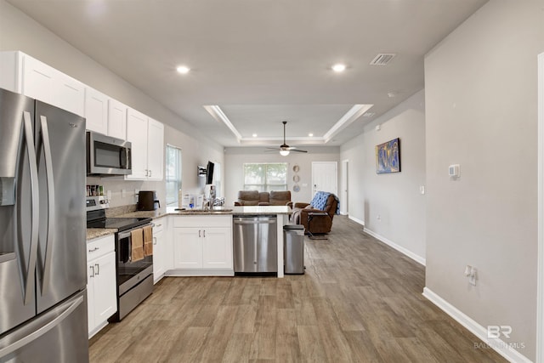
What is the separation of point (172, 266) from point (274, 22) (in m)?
3.15

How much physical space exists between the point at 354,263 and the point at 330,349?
94.8 inches

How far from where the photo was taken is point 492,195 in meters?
2.19

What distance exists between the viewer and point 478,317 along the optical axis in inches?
91.7

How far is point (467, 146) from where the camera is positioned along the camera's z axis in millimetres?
2469

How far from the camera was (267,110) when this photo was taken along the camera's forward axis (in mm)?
6312

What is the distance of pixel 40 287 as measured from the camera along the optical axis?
4.96 feet

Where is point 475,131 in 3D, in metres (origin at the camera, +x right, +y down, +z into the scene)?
(1.68, -0.41, 2.36)

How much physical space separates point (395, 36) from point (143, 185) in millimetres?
3814

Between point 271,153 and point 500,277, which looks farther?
point 271,153

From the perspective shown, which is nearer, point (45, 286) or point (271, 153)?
point (45, 286)

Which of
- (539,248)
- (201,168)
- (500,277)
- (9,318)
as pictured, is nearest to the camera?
(9,318)

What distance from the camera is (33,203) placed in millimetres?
1438

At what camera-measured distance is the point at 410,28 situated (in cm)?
259

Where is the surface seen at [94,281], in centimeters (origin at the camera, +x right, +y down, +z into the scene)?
(-141, 80, 228)

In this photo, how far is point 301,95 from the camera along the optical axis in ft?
14.8

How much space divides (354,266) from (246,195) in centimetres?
602

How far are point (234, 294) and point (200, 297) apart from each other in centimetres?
38

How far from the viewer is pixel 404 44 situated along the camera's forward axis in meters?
2.89

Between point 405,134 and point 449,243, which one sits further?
point 405,134

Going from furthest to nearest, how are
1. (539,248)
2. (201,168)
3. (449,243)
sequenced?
(201,168) → (449,243) → (539,248)

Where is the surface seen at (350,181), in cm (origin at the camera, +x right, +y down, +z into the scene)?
(266, 0, 970)

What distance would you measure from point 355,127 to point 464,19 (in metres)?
4.80
